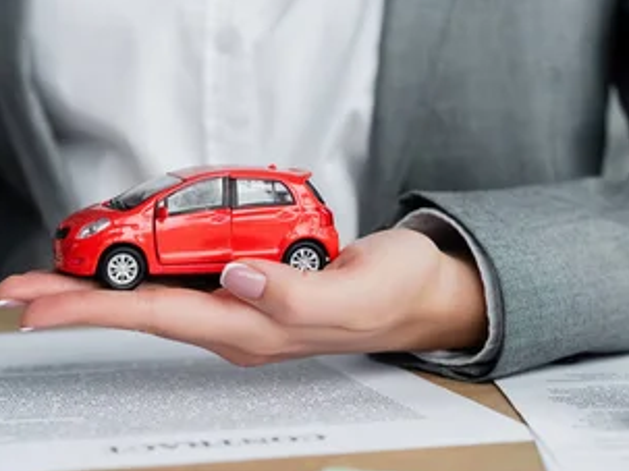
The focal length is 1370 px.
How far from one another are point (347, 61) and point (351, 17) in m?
0.04

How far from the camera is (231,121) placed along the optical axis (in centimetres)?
120

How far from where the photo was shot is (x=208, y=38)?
1185mm

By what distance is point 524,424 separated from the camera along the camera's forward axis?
2.26 ft

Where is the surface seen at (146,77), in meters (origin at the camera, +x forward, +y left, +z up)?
(1.19, 0.15, 0.14)

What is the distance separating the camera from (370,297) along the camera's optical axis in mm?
718

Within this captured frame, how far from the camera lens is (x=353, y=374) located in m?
0.81

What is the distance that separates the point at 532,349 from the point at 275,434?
0.21 m

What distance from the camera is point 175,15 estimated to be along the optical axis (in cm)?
118

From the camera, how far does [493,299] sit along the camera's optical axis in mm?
793

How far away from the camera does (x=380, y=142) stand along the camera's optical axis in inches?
44.2

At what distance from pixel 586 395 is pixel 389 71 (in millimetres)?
410

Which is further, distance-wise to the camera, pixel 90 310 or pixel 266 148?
pixel 266 148

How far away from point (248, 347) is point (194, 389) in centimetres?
7

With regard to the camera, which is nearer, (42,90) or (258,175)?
(258,175)

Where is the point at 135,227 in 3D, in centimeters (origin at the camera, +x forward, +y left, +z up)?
(74, 10, 0)

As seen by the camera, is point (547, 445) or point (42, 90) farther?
point (42, 90)

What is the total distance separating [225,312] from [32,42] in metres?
0.59

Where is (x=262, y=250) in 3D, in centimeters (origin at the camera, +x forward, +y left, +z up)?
(74, 3, -1)

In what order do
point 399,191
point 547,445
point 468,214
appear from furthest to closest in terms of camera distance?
1. point 399,191
2. point 468,214
3. point 547,445

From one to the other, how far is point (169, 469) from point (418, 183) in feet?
2.05

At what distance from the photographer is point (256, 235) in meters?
0.74

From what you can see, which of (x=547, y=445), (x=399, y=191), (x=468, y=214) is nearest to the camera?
(x=547, y=445)
